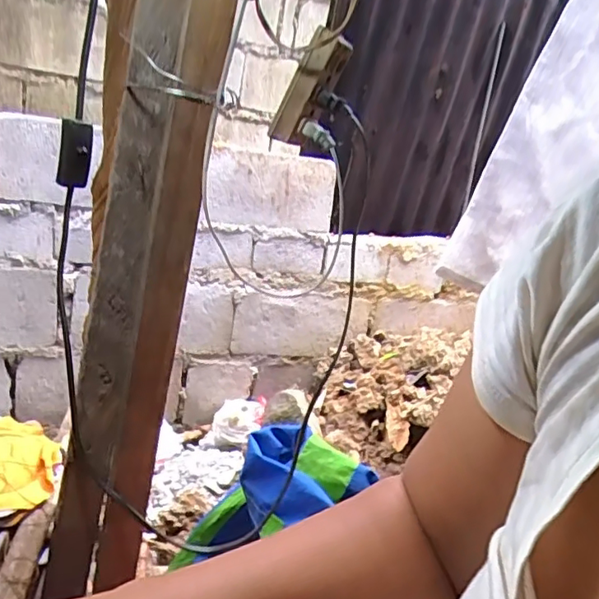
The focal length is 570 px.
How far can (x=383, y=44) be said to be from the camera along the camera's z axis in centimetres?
152.6

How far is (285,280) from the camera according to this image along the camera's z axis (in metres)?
1.530

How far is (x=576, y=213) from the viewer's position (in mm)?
250

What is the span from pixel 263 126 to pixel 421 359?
119.2 centimetres

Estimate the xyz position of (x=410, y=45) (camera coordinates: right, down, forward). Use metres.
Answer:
(0.305, -0.694, 1.554)

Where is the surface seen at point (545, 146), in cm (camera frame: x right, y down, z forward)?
(49.4, -30.6, 113.8)

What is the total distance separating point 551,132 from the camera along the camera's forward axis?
113.4 cm

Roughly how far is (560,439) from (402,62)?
5.048 ft

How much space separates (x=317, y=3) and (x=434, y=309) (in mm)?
1221

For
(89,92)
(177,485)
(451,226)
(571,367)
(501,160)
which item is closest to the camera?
(571,367)

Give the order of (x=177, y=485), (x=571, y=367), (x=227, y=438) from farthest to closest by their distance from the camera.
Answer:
(x=227, y=438) → (x=177, y=485) → (x=571, y=367)

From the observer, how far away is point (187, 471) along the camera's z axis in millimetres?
1301

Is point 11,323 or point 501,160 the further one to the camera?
point 11,323

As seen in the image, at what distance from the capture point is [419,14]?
1504mm

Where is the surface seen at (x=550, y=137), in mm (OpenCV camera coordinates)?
(503, -323, 1136)

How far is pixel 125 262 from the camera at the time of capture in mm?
541

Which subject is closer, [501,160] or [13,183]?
[501,160]

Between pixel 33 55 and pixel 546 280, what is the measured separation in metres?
2.507

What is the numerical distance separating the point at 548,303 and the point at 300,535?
0.643 feet

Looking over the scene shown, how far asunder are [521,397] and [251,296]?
1253 millimetres

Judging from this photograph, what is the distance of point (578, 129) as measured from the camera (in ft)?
3.760

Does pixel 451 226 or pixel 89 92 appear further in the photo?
pixel 89 92

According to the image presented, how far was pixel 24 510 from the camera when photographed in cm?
57.2
